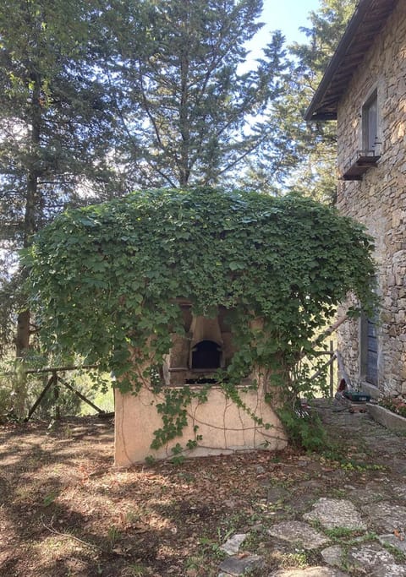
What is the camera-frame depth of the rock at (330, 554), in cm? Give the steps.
Edge pixels: (320, 553), (343, 553)
Physical span across the line of sight ≈ 15.2 cm
Span in pixels = 343 − 320 = 23 px
Focal length ≈ 360 px
Depth = focal length × physical span / span in pixels = 360 × 15.2 / 23 = 237.9 cm
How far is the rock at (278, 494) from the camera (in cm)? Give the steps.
Edge pixels: (267, 494), (289, 494)
Physical span across the line of sight ≈ 20.2 cm
Span in pixels = 289 − 267 = 22 px
Depth = focal length × physical span / span in pixels = 360 × 20.2 / 22 = 330.5 cm
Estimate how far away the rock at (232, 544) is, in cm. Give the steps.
Edge pixels: (245, 533), (228, 555)
Physical span across the line of sight ≈ 19.7 cm
Span in pixels = √((245 − 228)² + (555 − 533)²) = 28 px
Depth = focal length × physical span / span in pixels = 360 × 19.7 / 28 = 253.3 cm
